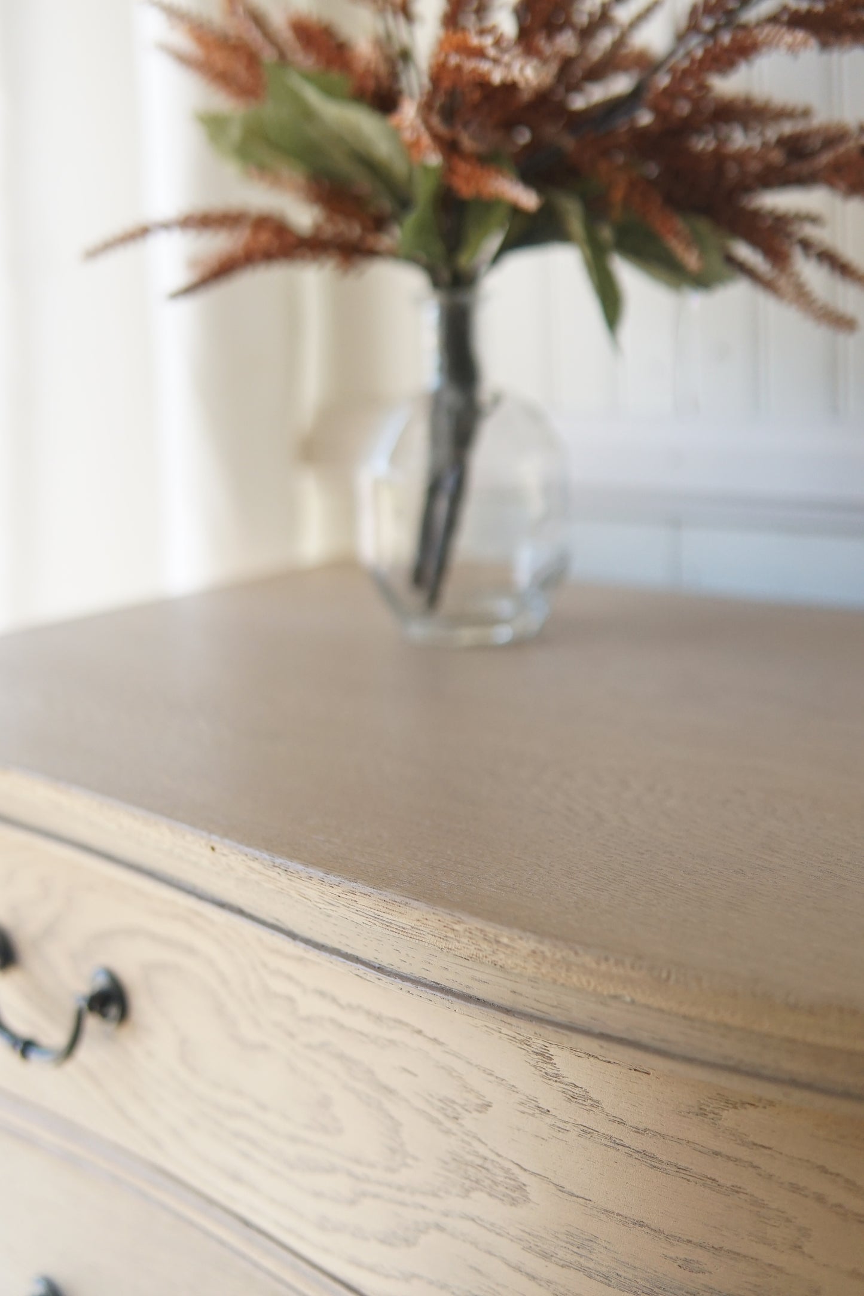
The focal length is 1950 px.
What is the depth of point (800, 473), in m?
1.105
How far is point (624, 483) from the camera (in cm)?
118.8
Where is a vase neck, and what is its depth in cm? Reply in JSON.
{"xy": [456, 338], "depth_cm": 97.5}
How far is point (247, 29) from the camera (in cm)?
97.6
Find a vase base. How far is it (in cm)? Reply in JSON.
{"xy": [477, 623], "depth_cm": 101.2}
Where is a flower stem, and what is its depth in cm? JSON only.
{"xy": [448, 440], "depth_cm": 97.9}
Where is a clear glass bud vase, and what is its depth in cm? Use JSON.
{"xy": [464, 500], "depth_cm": 99.0}
